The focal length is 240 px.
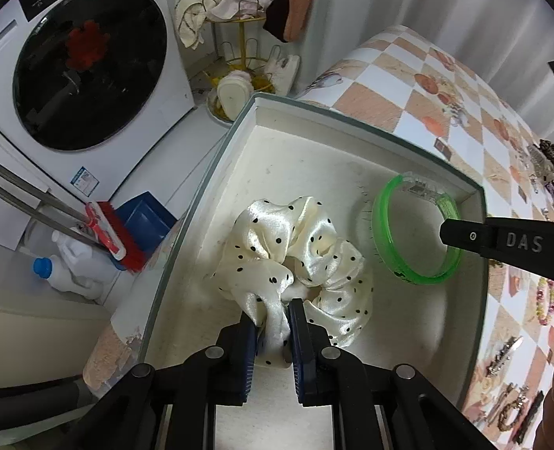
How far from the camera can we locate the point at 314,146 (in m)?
0.190

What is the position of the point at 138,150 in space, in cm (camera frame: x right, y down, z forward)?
(-50.8, -28.2, 75.6)

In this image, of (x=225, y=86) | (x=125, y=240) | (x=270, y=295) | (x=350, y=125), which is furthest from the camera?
(x=225, y=86)

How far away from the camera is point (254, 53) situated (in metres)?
0.866

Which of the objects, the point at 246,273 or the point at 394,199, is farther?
the point at 394,199

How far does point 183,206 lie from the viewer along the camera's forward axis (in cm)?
79.3

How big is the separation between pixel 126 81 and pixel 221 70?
2.137ft

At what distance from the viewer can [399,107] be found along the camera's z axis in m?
0.225

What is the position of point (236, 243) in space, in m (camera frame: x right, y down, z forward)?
(-0.020, 0.009, 0.116)

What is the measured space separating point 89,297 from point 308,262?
84.1 cm

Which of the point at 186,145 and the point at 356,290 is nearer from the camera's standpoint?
the point at 356,290

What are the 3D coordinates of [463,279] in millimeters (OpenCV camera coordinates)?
(149, 40, 147)

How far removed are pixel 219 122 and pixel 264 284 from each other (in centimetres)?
96.4

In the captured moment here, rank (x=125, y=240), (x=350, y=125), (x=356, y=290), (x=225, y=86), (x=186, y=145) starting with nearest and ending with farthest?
1. (x=356, y=290)
2. (x=350, y=125)
3. (x=125, y=240)
4. (x=225, y=86)
5. (x=186, y=145)

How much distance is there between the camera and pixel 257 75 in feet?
2.817

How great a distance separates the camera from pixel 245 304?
0.098m

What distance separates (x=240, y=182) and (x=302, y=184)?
46 millimetres

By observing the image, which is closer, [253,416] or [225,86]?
[253,416]

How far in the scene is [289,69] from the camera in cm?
74.6

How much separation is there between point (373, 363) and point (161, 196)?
33.25 inches

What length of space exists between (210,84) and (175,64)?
36.4cm

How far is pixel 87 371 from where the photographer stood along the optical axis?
12.6 cm

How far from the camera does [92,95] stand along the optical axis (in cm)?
44.4
